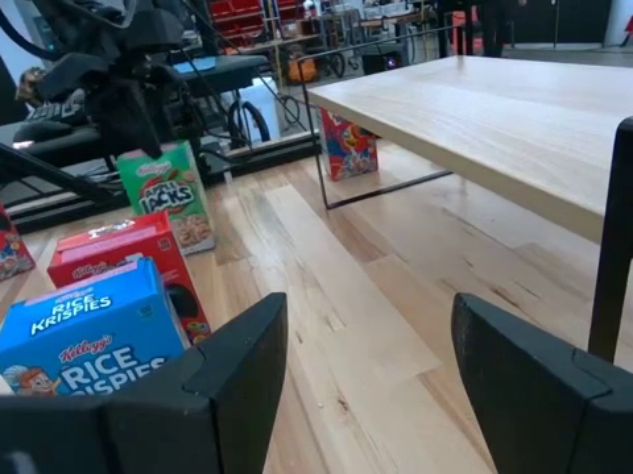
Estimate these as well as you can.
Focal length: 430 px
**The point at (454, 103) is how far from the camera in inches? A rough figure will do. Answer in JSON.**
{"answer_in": 12}

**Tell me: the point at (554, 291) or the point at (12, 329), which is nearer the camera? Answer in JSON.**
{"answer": "point at (12, 329)"}

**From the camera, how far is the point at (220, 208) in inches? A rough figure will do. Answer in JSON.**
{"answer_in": 23}

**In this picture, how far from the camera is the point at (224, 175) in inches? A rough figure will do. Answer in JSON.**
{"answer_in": 30}

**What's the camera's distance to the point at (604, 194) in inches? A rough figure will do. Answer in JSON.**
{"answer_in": 6}

